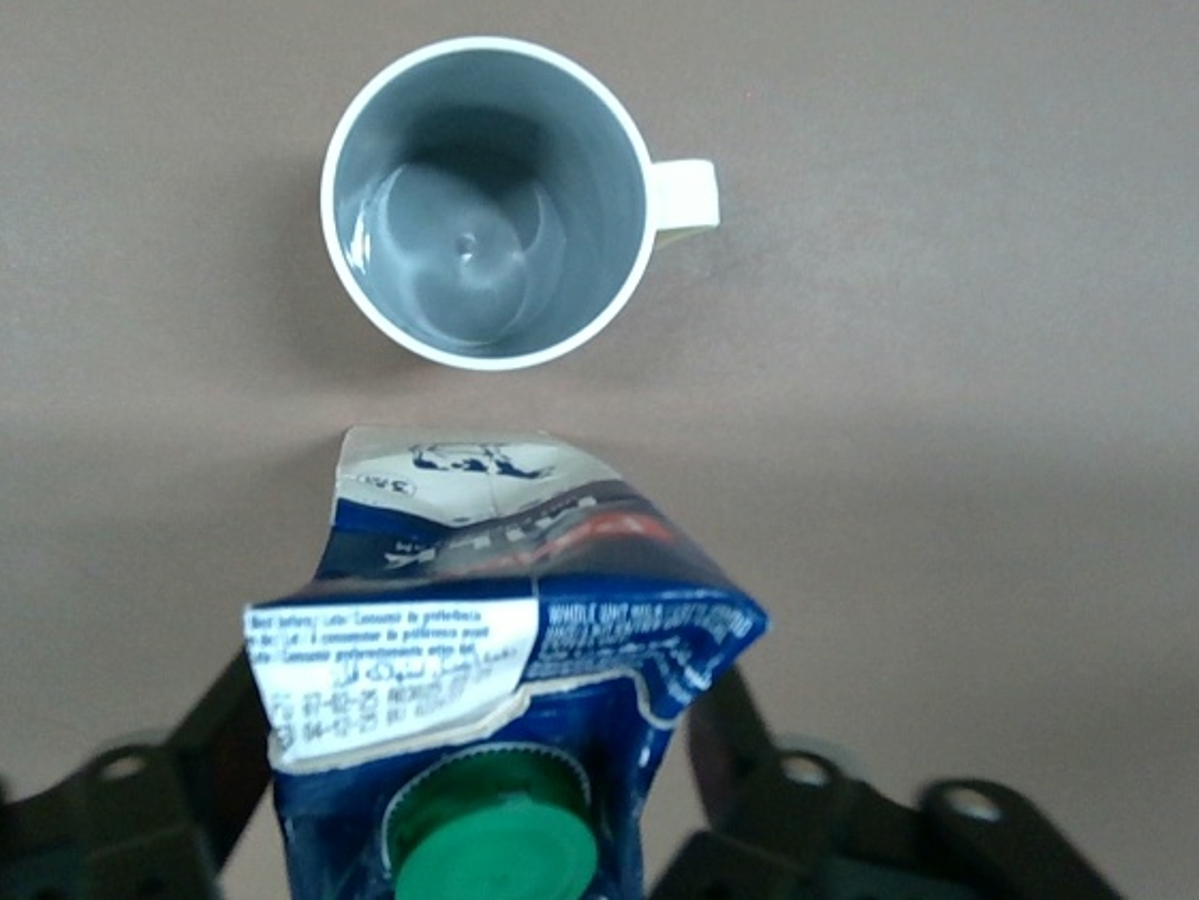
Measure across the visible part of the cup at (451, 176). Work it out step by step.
Physical size ≈ 8.1 cm
Endpoints: (351, 102), (622, 303)
Size in the image = sqrt((622 - 351)^2 + (303 - 102)^2) = 337 px
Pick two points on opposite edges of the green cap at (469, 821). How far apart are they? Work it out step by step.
Physical size ≈ 2.9 cm
Endpoints: (385, 821), (586, 821)
Size in the image = 586 - 385 = 201 px
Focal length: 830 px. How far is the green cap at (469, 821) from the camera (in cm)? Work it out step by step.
Depth = focal length * physical size / size in the image = 830 * 2.9 / 201 = 12.0 cm
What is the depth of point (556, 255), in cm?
28.1
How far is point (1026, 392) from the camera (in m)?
0.331
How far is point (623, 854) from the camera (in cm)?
13.0
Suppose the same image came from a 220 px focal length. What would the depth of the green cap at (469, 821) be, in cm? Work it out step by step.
Depth = focal length * physical size / size in the image = 220 * 2.9 / 201 = 3.2 cm
